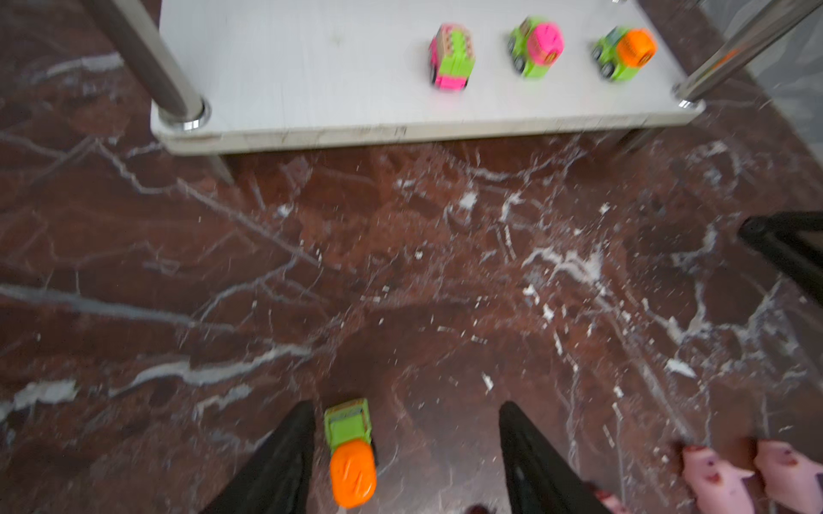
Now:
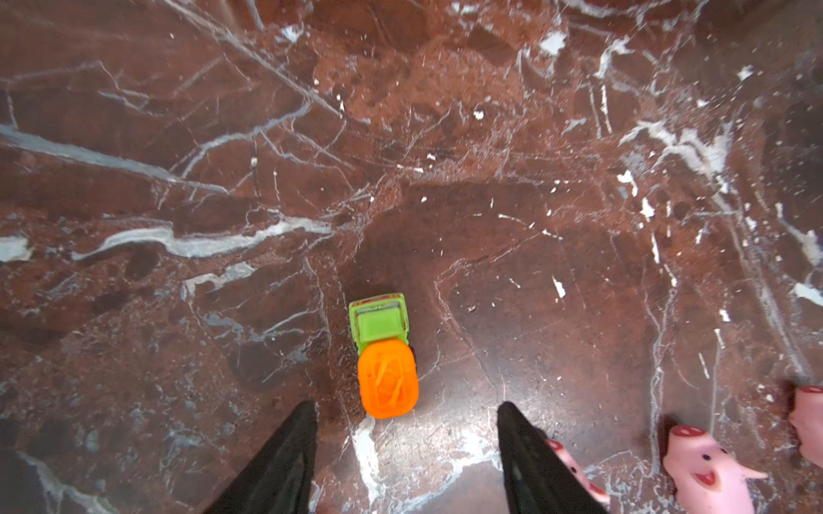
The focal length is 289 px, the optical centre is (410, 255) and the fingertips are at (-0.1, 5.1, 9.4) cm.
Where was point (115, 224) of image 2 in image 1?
[145, 362]
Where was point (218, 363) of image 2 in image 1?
[218, 473]
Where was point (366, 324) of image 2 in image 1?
[336, 430]
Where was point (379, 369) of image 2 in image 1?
[346, 467]
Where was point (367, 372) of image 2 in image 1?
[337, 470]
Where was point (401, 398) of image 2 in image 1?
[362, 491]
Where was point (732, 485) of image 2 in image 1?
out of view
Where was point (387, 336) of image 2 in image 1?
[352, 439]
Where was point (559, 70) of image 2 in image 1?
[474, 218]
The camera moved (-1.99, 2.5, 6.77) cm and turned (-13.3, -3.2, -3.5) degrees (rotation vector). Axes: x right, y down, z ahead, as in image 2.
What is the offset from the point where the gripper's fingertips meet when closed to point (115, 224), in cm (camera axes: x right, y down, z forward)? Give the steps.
Match in image 1: (145, 362)
Lens distortion: small
Without the rotation = (145, 362) rotated by (13.3, 3.2, 3.5) degrees = (181, 273)
Disparity in x = 181 - 115 = 66 px
Pixels from centre = 181 - 410 = -229 px
Depth = (focal length · move right - pixels from centre · move ahead) / disparity = (289 · (-1.99) - (-229) · 6.77) / 66 = (-575.11 - (-1550.33)) / 66 = 975.22 / 66 = 14.8 cm
Right of the camera = (x - centre x) · depth / focal length = (115 - 410) · 14.8 / 289 = -15.1 cm
Down from the camera = (y - centre y) · depth / focal length = (224 - 255) · 14.8 / 289 = -1.6 cm
From the fingertips = (right, down, depth) - fingertips = (-15.1, -1.6, 14.8) - (-0.1, 5.1, 9.4) = (-15.0, -6.7, 5.4) cm
Between the fingers? no
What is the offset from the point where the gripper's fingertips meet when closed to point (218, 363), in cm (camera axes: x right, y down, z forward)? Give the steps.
Match in image 1: (218, 473)
Lens distortion: small
Without the rotation = (218, 473) rotated by (13.3, 3.2, 3.5) degrees = (253, 368)
Disparity in x = 253 - 218 = 35 px
Pixels from centre = 253 - 410 = -157 px
Depth = (focal length · move right - pixels from centre · move ahead) / disparity = (289 · (-1.99) - (-157) · 6.77) / 35 = (-575.11 - (-1062.89)) / 35 = 487.78 / 35 = 13.9 cm
Right of the camera ≈ -9.2 cm
Down from the camera ≈ 4.8 cm
From the fingertips = (right, down, depth) - fingertips = (-9.2, 4.8, 13.9) - (-0.1, 5.1, 9.4) = (-9.1, -0.3, 4.5) cm
Between the fingers? no
